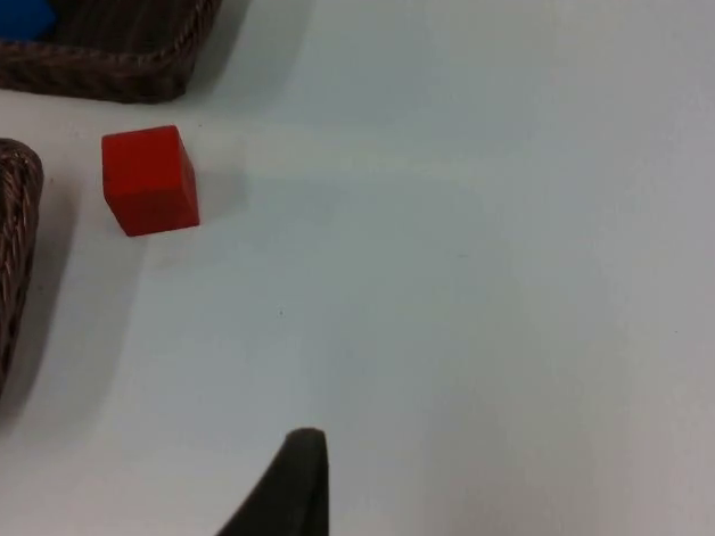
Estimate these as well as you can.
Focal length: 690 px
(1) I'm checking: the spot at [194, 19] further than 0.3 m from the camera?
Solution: Yes.
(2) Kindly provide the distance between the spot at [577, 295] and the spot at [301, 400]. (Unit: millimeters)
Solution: It's about 182 mm.
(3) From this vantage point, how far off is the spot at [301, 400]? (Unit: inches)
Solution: Around 15.8 in.
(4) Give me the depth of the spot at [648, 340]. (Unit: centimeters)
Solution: The spot at [648, 340] sits about 41.4 cm away.
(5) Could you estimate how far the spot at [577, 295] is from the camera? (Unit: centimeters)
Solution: Estimated at 43.1 cm.
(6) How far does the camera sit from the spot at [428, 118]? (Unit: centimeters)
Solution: Maybe 50.9 cm.
